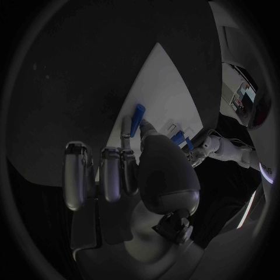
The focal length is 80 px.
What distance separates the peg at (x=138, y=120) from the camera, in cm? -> 12.3
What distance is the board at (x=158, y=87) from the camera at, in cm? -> 10.7
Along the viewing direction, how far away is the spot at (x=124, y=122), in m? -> 0.124
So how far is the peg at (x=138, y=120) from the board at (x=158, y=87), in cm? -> 5.1
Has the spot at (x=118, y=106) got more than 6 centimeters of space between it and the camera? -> yes
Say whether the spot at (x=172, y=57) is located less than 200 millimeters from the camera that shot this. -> yes
